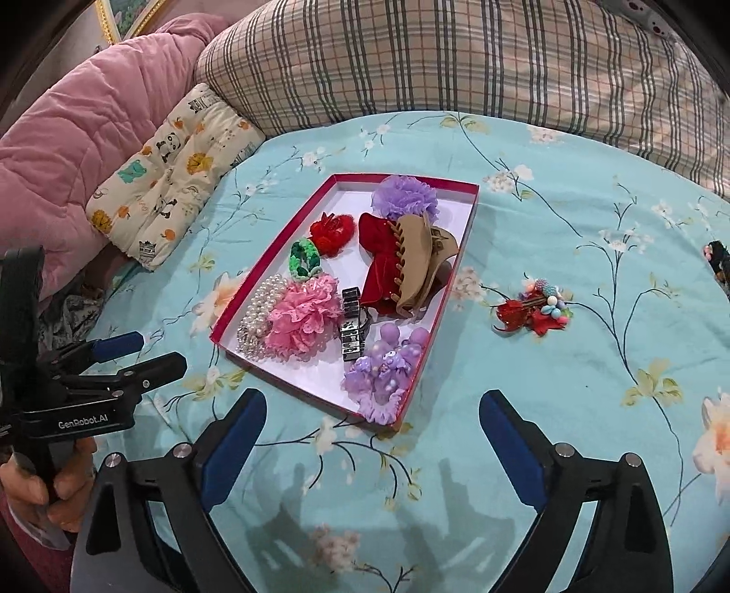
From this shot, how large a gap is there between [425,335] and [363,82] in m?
0.477

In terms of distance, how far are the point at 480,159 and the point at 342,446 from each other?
0.390m

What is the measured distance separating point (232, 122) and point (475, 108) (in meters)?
0.534

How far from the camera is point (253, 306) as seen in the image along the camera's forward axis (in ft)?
0.920

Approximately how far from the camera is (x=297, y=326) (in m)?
0.243

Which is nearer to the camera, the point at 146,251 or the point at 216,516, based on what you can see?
the point at 216,516

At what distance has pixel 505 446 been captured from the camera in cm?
8.5

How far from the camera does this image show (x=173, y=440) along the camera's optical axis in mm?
188

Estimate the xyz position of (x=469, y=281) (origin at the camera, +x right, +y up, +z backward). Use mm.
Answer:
(98, 32, -264)

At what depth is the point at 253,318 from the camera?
27.3 cm

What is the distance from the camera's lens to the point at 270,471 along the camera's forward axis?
18.6 centimetres

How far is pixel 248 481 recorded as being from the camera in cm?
18.3

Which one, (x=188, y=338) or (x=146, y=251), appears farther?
(x=146, y=251)

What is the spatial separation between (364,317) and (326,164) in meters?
0.313

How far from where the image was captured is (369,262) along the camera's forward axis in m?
0.302

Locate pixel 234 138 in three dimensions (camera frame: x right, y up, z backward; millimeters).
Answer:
(-316, 408, -510)

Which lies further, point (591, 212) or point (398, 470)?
point (591, 212)

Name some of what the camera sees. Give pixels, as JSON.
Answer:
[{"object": "plaid pillow", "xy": [456, 59]}, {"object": "shiny metal watch band", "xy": [351, 324]}]
